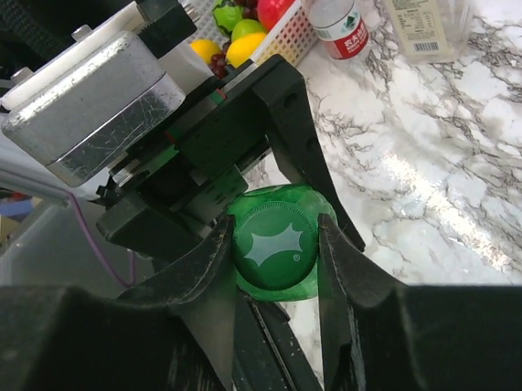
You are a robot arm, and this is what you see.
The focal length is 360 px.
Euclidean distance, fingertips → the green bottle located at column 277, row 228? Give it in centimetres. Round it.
3
